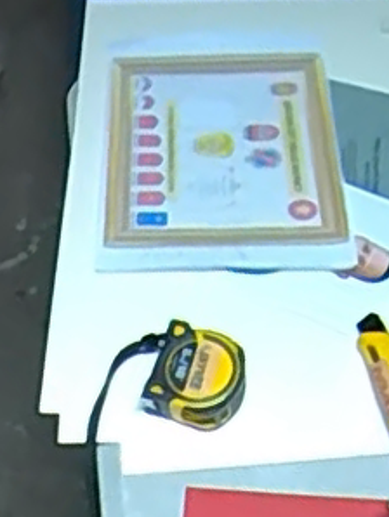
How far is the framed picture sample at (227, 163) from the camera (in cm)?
90.5
